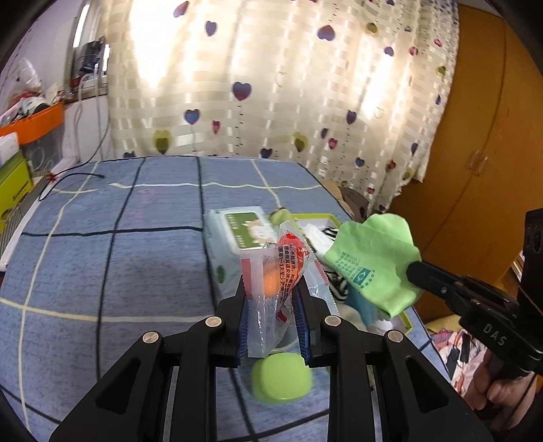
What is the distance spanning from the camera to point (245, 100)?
574 millimetres

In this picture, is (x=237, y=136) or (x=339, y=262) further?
(x=237, y=136)

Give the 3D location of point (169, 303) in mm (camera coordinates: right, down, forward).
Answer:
(-130, 96, 234)

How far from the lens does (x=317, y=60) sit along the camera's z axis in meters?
0.50

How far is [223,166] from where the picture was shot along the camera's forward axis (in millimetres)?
544

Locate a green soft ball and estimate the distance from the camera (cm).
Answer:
[282,377], 15.2 cm

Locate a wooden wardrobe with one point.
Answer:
[492,136]

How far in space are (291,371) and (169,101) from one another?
24.96 inches

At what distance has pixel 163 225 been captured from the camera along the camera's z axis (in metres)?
0.33

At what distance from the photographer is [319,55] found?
1.606 ft

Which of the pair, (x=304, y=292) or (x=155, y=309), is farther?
(x=155, y=309)

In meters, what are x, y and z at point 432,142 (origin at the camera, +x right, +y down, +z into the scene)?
(0.799, -0.417, 0.728)

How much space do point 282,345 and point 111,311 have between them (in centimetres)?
21.5

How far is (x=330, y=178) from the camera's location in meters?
0.93

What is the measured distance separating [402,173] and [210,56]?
0.92 metres

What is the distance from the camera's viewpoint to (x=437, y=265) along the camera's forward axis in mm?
767

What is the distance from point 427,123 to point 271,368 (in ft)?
3.50

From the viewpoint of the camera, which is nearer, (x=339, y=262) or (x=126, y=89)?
(x=339, y=262)

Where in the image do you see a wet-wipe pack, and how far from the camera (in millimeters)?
[238,231], 267 millimeters

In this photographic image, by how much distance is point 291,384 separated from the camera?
0.15 metres

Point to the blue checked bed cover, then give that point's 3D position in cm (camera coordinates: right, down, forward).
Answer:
[102, 255], at (-26.4, 4.3, 24.9)
